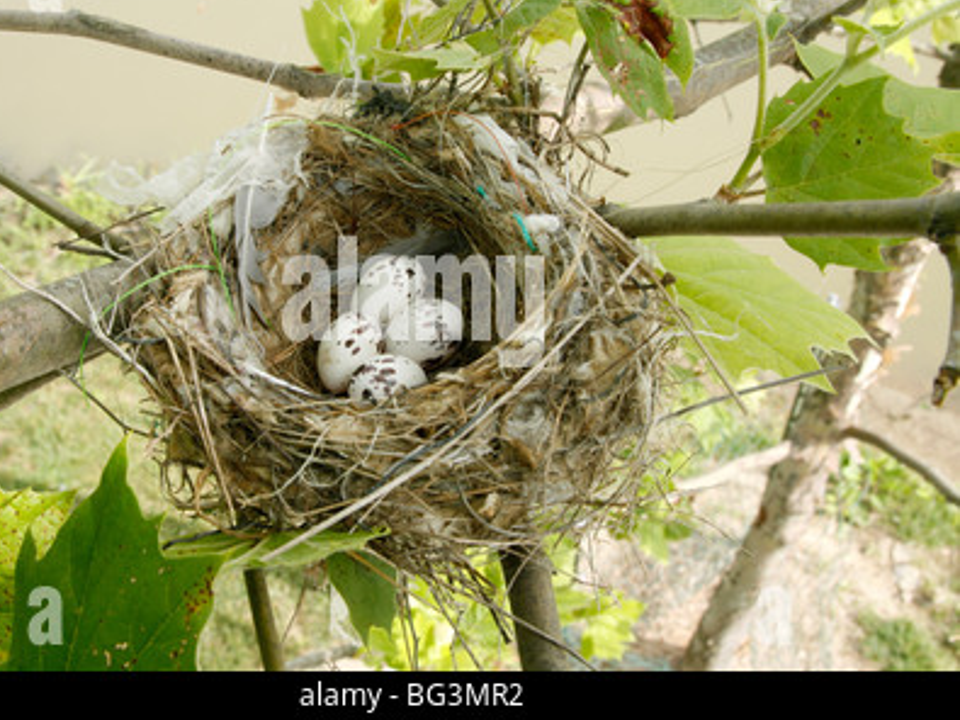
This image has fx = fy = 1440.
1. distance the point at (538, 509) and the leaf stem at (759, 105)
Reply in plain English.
Roughly 11.7 cm.
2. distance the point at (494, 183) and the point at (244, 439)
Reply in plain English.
Roughly 10.2 cm.
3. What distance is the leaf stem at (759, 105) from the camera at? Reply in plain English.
It's about 31.5 cm away.
